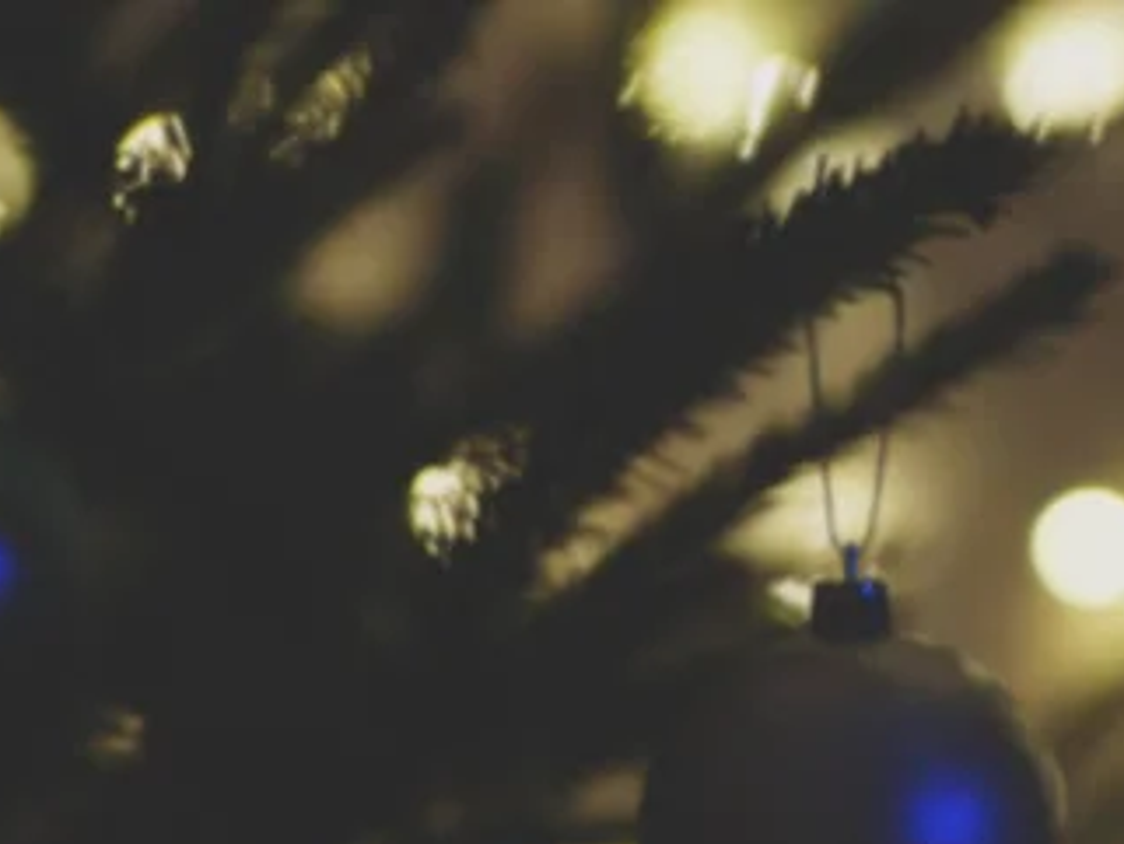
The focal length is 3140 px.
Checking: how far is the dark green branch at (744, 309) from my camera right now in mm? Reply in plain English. The camera sees the dark green branch at (744, 309) at a depth of 417 mm.
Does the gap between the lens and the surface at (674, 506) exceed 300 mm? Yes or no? yes
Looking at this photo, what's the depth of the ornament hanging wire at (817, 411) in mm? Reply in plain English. The estimated depth of the ornament hanging wire at (817, 411) from the camera is 455 mm.
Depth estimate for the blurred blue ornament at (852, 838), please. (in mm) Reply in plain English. The z-distance from the camera to the blurred blue ornament at (852, 838) is 424 mm.
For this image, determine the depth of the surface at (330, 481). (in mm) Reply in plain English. The camera is separated from the surface at (330, 481) by 471 mm.
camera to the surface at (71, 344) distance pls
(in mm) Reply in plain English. Along the camera's viewing axis, the surface at (71, 344) is 447 mm out.
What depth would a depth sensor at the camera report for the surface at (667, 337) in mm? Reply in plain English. The camera sees the surface at (667, 337) at a depth of 419 mm.
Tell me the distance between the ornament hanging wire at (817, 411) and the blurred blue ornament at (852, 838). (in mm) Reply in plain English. The straight-line distance between the ornament hanging wire at (817, 411) and the blurred blue ornament at (852, 838) is 68 mm.
